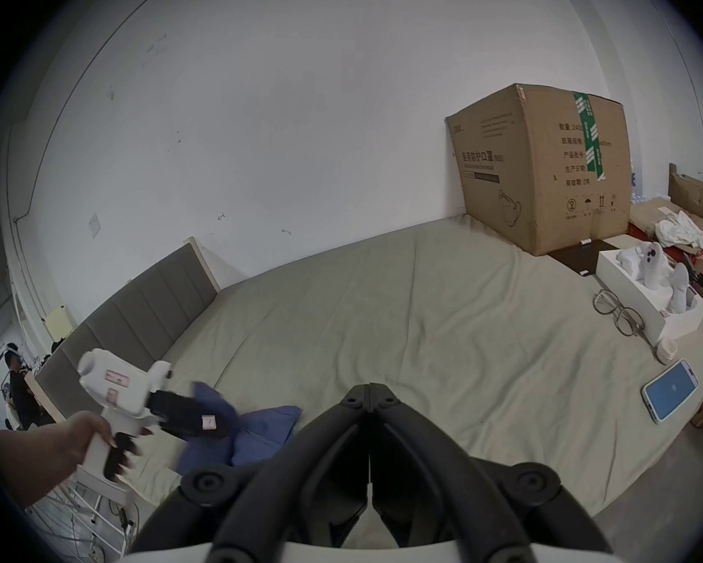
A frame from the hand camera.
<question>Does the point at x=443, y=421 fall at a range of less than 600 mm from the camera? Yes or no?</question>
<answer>yes</answer>
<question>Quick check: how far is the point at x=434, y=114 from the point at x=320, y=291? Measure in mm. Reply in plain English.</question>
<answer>A string stretched from the point at x=434, y=114 to the point at x=320, y=291 would measure 968 mm.</answer>
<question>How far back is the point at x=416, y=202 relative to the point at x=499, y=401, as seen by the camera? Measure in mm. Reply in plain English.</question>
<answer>Along the viewing axis, the point at x=416, y=202 lies beyond the point at x=499, y=401 by 824 mm.</answer>
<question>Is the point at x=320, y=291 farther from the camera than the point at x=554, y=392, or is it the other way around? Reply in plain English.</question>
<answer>Measured from the camera, the farther of the point at x=320, y=291 and the point at x=554, y=392 is the point at x=320, y=291.</answer>
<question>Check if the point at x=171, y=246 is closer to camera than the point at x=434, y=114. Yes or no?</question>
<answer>no</answer>
